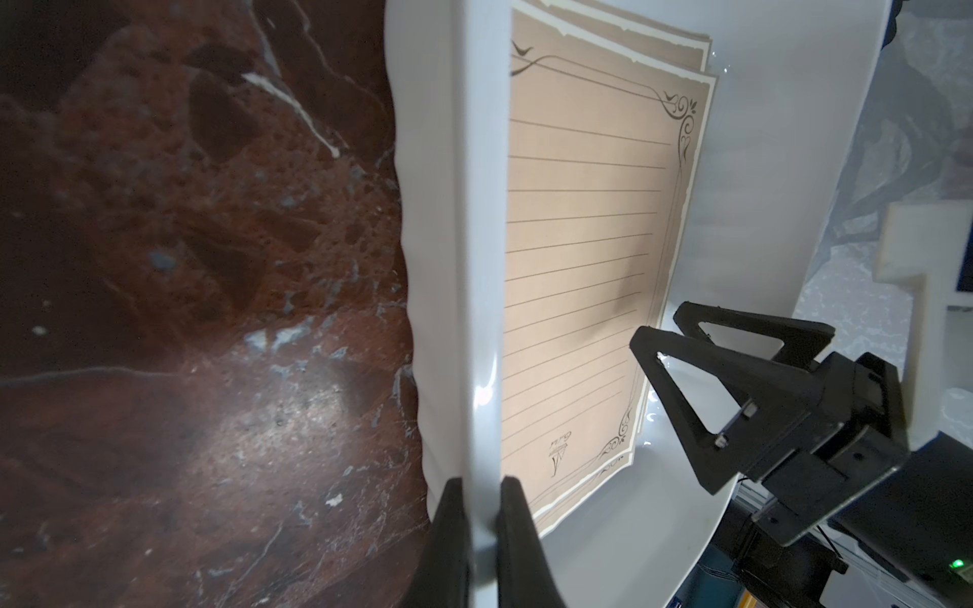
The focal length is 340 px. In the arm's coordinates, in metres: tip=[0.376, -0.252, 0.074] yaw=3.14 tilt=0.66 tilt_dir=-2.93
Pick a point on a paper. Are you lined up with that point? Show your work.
Paper: at (609, 110)
Spot straight below the gripper: (396, 392)
Gap right in the image ≈ 0.110 m
Gap up in the image ≈ 0.105 m
Image right, in the arm's axes = (cos(yaw), sin(yaw)) = (cos(3.14), sin(3.14)) = (-1.000, 0.002)
Image up, in the arm's axes = (-sin(yaw), cos(yaw)) = (-0.002, -1.000)
Move = gap right × image right + gap up × image up = 0.110 × (-1.000, 0.002) + 0.105 × (-0.002, -1.000) = (-0.110, -0.105) m
Goal = tip + move = (0.376, -0.252) + (-0.110, -0.105) = (0.266, -0.357) m
Distance to move = √((-0.110)² + (-0.105)²) = 0.152 m
Lined up (within 0.02 m)? 0.152 ≥ 0.02, so no
